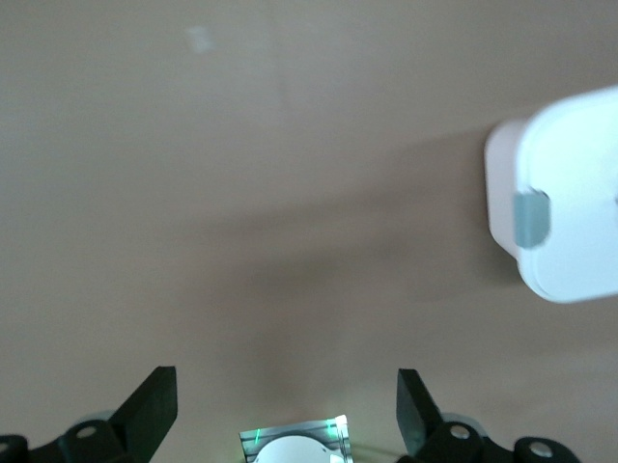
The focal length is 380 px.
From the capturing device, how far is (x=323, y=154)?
0.506 meters

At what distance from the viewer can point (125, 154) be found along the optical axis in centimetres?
49.8

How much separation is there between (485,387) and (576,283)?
296 mm

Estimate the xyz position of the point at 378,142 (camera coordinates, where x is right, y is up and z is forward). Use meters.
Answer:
(0.089, 0.126, 0.502)

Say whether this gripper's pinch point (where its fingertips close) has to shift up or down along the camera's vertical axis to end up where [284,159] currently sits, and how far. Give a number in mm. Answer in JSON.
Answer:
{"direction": "up", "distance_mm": 165}

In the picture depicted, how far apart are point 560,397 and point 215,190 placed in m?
0.694

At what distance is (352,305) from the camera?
0.585 metres

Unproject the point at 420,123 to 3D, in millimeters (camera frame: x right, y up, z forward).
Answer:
(144, 149, 496)

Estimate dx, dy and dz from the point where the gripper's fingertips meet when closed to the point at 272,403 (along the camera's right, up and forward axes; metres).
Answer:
(-0.058, -0.229, 0.481)

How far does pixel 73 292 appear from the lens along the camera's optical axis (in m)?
0.562

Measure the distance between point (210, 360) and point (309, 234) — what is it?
0.889 ft

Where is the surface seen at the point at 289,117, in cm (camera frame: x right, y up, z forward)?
(-3.0, 15.5, 48.9)

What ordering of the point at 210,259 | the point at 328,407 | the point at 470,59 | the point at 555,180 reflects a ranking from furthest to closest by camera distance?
the point at 328,407 → the point at 210,259 → the point at 470,59 → the point at 555,180

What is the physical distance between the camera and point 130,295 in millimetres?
567

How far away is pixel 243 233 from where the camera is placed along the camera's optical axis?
21.28 inches

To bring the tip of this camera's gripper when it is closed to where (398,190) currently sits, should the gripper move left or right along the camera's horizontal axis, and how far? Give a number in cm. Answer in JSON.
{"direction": "right", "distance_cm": 13.1}

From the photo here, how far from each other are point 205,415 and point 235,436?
0.070 m

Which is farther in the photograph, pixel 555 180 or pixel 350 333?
pixel 350 333

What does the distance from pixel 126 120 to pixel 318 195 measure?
0.270 m

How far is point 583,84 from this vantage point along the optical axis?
0.485m

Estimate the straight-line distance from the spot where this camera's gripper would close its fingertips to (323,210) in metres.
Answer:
0.382

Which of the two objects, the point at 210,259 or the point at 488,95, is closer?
the point at 488,95

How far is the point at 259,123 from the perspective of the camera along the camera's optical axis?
491mm

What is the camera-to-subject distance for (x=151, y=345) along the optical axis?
597 mm

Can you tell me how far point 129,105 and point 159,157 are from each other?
0.073m

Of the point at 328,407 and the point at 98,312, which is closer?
the point at 98,312

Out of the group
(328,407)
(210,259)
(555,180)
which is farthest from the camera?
(328,407)
